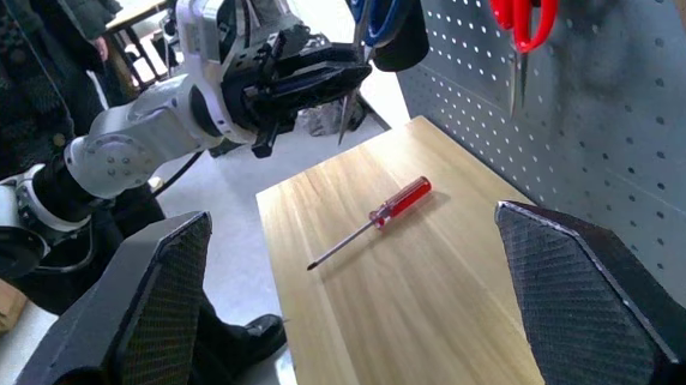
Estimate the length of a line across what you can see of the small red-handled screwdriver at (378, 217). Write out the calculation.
True size: about 17.5 cm
Edges: (310, 269), (428, 181)
Size in pixels = sqrt((428 - 310)^2 + (269 - 181)^2) = 147 px
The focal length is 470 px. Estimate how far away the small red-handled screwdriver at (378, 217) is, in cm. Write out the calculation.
Distance = focal length * true size / size in pixels = 470 * 17.5 / 147 = 56.0 cm
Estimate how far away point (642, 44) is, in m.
0.259
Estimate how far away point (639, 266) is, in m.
0.069
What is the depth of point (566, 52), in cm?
32.3
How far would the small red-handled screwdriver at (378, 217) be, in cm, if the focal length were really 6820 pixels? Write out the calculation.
Distance = focal length * true size / size in pixels = 6820 * 17.5 / 147 = 811.9 cm
